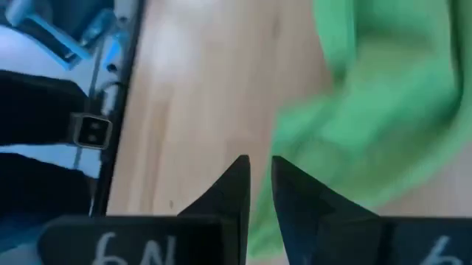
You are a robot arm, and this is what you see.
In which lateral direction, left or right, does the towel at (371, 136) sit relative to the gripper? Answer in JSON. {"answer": "right"}
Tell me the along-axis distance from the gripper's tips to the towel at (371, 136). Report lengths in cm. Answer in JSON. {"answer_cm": 7.3}
